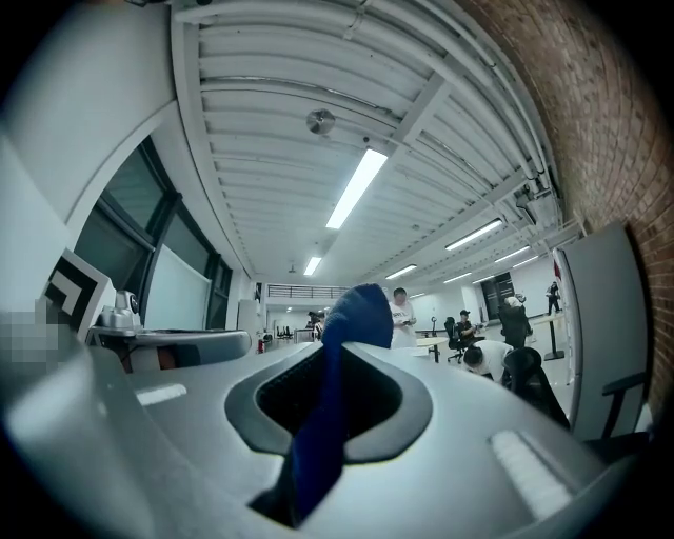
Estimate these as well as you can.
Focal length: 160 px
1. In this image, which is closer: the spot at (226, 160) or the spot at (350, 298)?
spot at (350, 298)
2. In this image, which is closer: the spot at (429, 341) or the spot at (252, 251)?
spot at (429, 341)
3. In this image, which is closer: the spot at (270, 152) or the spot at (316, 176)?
spot at (270, 152)
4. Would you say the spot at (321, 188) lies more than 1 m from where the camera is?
yes
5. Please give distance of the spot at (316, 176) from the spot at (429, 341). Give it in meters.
3.44
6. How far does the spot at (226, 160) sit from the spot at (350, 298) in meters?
1.99
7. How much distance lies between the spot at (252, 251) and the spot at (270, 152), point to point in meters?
2.43
